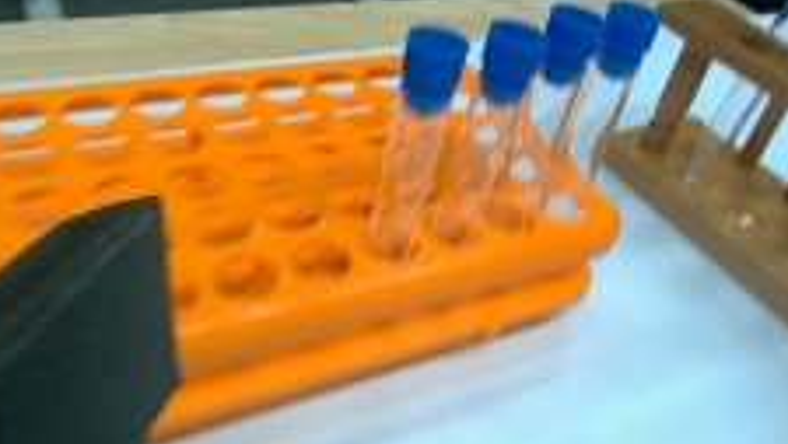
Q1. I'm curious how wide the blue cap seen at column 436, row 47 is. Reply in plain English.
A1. The true width of the blue cap seen at column 436, row 47 is 1.4 cm.

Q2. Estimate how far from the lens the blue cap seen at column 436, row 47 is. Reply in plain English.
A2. Seen from the camera, the blue cap seen at column 436, row 47 lies at a depth of 19.0 cm.

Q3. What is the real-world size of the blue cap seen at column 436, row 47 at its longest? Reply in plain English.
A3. Measured along its longest side, the blue cap seen at column 436, row 47 is about 2.1 cm.

